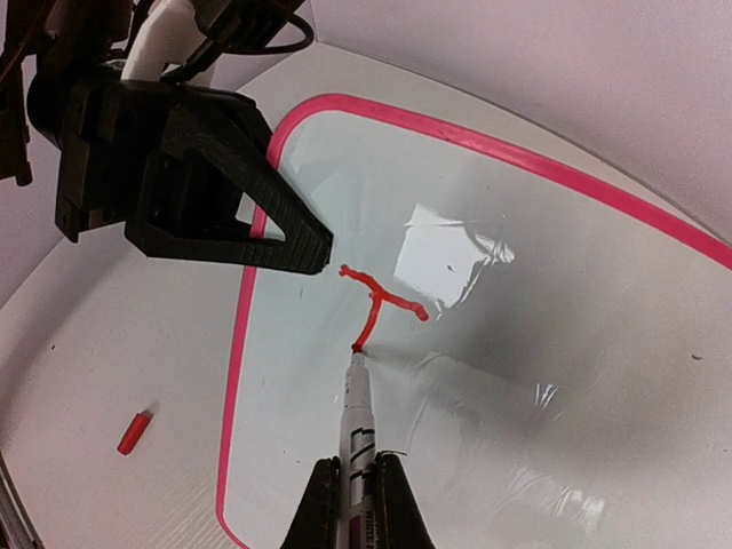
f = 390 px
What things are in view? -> whiteboard, marker, red cap, two black grippers
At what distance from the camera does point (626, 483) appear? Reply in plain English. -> Close to 111 millimetres.
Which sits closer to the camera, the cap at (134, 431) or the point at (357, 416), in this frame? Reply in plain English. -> The point at (357, 416), it seems.
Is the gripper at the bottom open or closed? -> closed on a pen
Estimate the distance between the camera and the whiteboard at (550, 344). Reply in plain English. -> 116 millimetres from the camera.
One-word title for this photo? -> Writing
